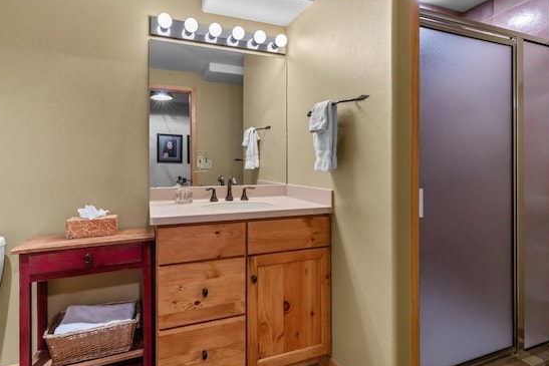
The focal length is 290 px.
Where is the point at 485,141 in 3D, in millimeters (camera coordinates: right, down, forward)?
(1186, -236, 1699)

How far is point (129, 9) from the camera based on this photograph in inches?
66.4

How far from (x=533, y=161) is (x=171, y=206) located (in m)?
2.24

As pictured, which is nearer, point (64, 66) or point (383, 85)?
point (383, 85)

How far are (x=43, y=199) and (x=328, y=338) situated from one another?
5.90 ft

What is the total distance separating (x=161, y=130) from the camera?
1.81 metres

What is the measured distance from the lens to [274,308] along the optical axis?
5.04 feet

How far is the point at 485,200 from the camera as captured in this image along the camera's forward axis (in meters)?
1.72

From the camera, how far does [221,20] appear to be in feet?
6.35

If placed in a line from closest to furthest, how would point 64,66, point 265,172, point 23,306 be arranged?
point 23,306
point 64,66
point 265,172

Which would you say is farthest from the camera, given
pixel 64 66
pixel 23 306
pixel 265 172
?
pixel 265 172

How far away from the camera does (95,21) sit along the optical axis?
63.7 inches

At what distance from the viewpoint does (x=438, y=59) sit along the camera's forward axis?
1.52 meters

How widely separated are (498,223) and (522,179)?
0.32 meters

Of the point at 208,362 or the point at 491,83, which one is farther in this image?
the point at 491,83

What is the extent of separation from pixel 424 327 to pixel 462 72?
4.45 ft

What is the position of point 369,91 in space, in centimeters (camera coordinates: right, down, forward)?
(44, -43, 137)

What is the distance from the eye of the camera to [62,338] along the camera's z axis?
138 cm

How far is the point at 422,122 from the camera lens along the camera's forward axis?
4.88 ft

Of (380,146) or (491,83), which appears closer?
(380,146)

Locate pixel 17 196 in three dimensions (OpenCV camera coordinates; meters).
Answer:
(-1.43, 0.07, 1.52)

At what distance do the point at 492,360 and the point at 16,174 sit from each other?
2.87 m

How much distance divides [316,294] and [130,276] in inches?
45.0
